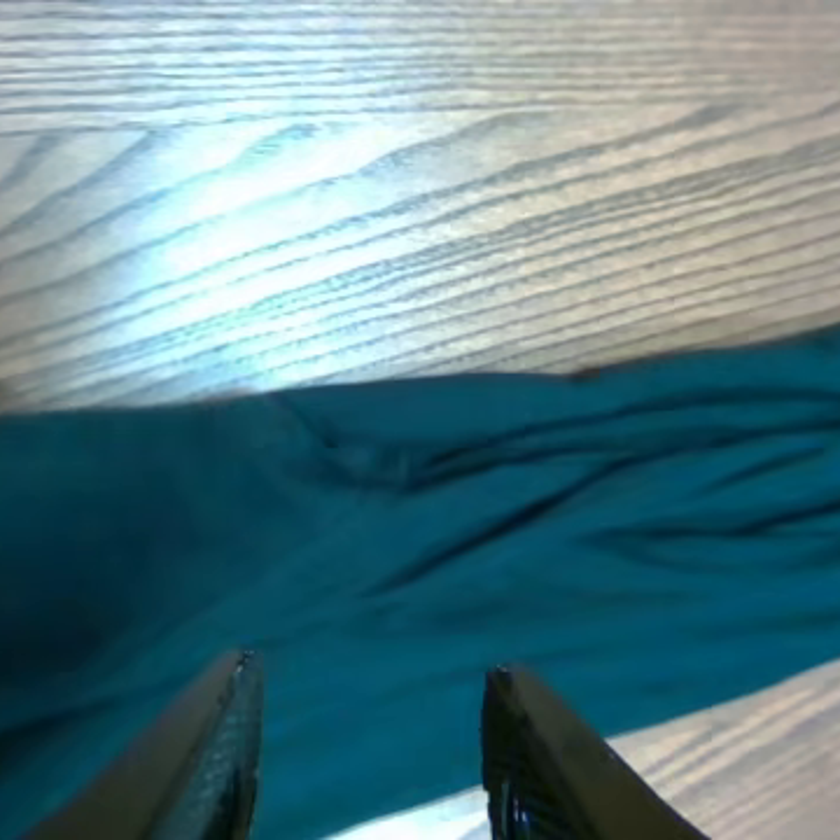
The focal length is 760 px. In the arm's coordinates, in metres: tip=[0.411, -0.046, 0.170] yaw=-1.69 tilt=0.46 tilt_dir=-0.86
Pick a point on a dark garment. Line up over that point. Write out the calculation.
Dark garment: at (663, 526)
Where the gripper would land: (215, 467)
Gap right in the image: about 0.187 m
Gap up in the image: about -0.036 m
Image right, in the arm's axes = (cos(yaw), sin(yaw)) = (cos(-1.69), sin(-1.69)) = (-0.119, -0.993)
Image up, in the arm's axes = (-sin(yaw), cos(yaw)) = (0.993, -0.119)
Move = gap right * image right + gap up * image up = 0.187 * (-0.119, -0.993) + (-0.036) * (0.993, -0.119) = (-0.058, -0.181) m
Goal = tip + move = (0.411, -0.046) + (-0.058, -0.181) = (0.353, -0.227) m
Distance to move = sqrt((-0.058)^2 + (-0.181)^2) = 0.190 m
Lined up before moving (within 0.02 m)? 0.190 >= 0.02, so no
